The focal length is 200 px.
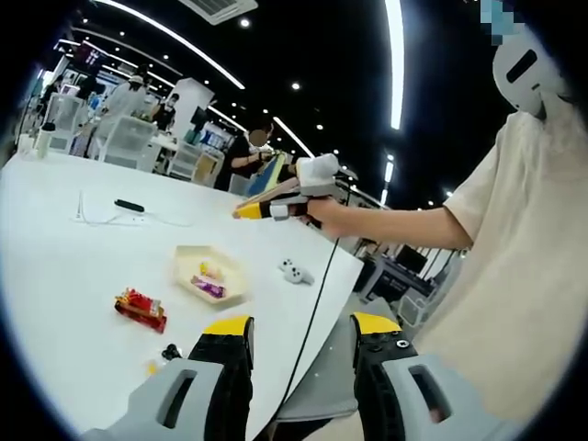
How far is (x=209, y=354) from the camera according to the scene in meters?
0.063

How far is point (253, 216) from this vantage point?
0.359 meters

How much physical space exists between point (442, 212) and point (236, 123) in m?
5.589

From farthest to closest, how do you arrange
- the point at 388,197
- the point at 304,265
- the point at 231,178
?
the point at 388,197, the point at 231,178, the point at 304,265

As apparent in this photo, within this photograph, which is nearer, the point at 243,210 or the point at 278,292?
the point at 243,210

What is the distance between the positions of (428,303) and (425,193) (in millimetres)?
3413

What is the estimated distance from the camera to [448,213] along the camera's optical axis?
0.292 meters

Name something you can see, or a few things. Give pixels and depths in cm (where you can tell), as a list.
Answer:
- yellow packet (206,271): 44.8 cm
- white table (64,266)
- small white controller (294,272): 69.0 cm

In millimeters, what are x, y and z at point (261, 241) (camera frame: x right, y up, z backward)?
(-173, -75, -899)

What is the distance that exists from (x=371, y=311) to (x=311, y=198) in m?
0.393

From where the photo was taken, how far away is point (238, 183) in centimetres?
163.8

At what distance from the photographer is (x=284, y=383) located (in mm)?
261

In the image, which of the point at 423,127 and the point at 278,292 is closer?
the point at 278,292

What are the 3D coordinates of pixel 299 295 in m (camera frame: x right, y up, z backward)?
(0.005, -0.231, -0.613)

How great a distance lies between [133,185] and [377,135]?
4.131 metres

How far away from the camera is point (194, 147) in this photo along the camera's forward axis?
105.64 inches

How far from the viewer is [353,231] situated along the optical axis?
0.358 metres

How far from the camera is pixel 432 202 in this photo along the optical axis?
4.337m
